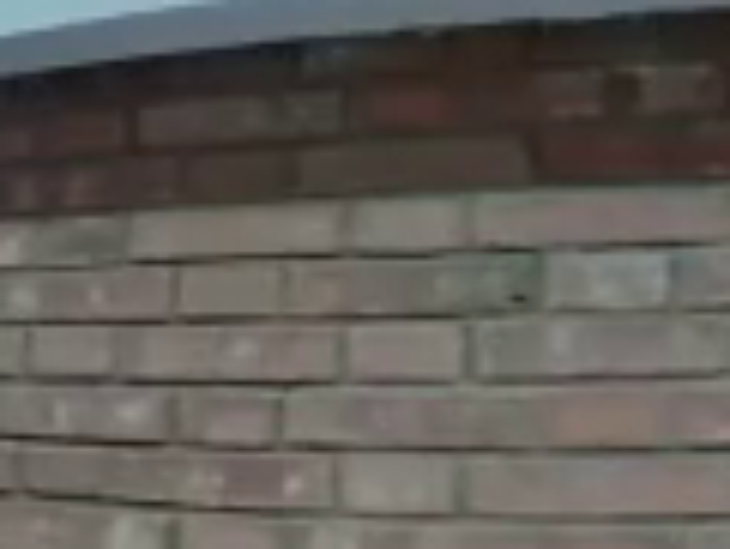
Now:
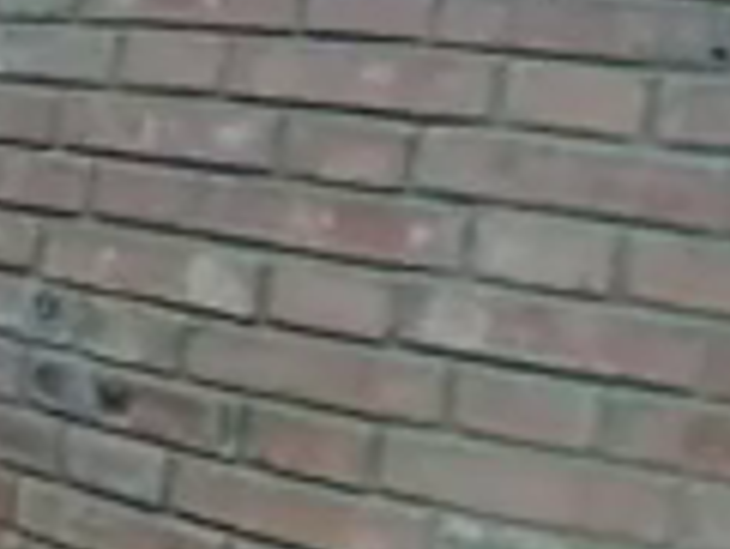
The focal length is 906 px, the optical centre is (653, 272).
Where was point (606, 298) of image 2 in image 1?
[452, 517]
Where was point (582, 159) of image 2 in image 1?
[418, 403]
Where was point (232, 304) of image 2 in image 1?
out of view
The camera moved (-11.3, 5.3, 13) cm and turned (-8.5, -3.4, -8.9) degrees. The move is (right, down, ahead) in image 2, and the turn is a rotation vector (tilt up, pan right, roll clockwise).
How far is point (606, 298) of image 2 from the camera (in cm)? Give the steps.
In image 1: (452, 517)
Lens distortion: too large to triangulate
Depth ≈ 65.5 cm
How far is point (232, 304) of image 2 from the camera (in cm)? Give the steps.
In image 1: out of view, so can't triangulate
Depth ≈ 69.7 cm
